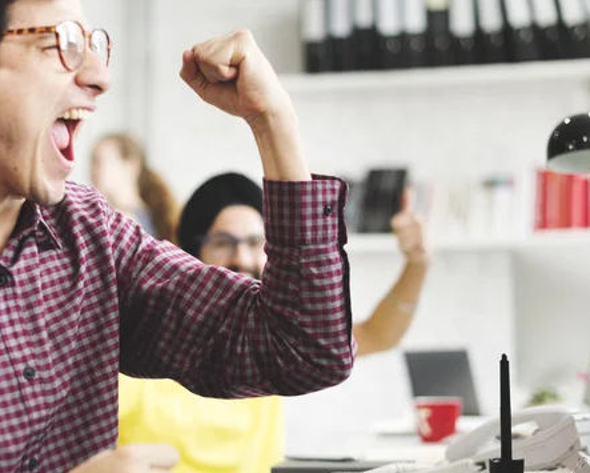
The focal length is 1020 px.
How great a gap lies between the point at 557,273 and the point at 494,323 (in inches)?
12.4

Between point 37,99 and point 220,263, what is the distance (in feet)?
3.89

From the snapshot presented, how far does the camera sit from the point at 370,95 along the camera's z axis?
408 centimetres

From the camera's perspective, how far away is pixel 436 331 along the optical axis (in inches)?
155

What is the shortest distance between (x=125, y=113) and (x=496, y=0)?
5.18 feet

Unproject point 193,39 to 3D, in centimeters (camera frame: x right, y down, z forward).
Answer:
(-43, -83, 431)

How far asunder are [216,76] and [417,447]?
1056mm

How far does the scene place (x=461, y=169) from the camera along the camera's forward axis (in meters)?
3.98

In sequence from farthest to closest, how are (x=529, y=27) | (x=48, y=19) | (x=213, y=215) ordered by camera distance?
(x=529, y=27), (x=213, y=215), (x=48, y=19)

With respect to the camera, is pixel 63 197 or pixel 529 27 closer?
pixel 63 197

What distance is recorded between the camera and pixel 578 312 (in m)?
3.88

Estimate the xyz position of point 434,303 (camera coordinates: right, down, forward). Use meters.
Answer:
(0.54, 0.26, 3.94)

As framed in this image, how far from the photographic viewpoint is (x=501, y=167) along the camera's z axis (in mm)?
3958

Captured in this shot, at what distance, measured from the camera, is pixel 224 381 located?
1310 mm

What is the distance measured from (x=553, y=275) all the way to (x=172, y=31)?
187 centimetres

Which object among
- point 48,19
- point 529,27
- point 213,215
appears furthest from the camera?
point 529,27

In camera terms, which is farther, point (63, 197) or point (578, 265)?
point (578, 265)

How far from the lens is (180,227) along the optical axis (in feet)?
8.00

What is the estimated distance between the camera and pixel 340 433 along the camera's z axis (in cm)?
397

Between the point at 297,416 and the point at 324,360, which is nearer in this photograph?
the point at 324,360

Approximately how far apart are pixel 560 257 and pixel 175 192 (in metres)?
1.55

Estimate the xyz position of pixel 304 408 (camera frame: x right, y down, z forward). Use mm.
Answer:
(37, 679, 4004)

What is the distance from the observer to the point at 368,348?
8.61 ft
